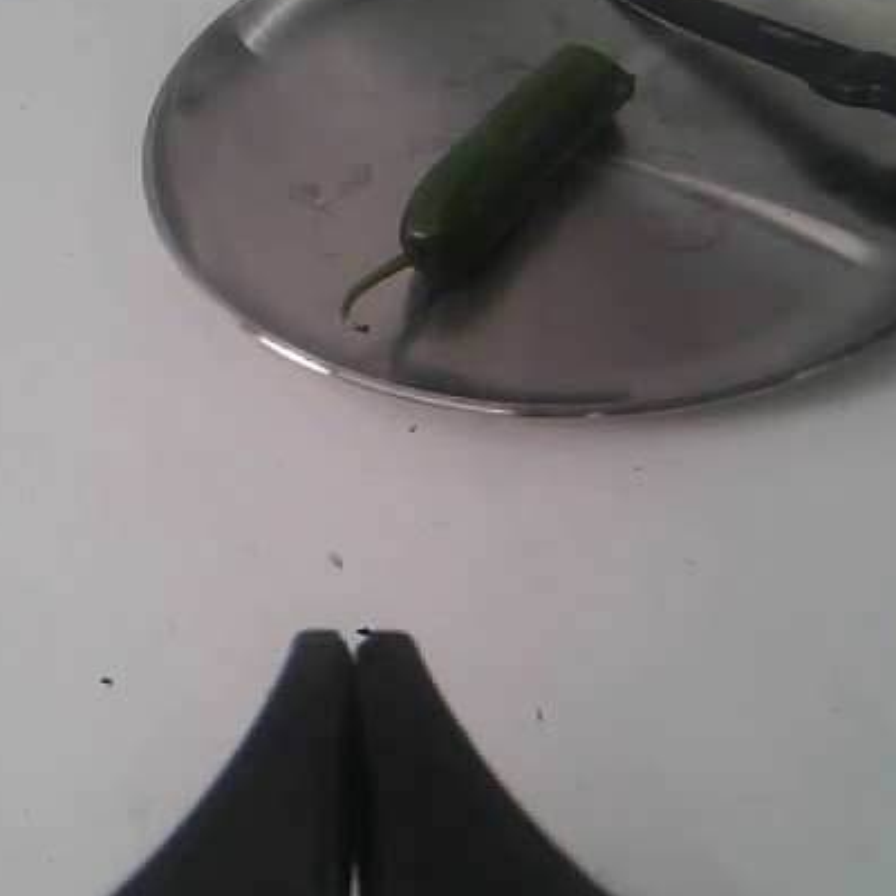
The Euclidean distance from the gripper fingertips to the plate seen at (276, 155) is 28 centimeters.
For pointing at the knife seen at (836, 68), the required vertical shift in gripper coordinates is up.
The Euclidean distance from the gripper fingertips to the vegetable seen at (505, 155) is 24 centimeters.
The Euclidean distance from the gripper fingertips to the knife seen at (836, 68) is 31 centimeters.
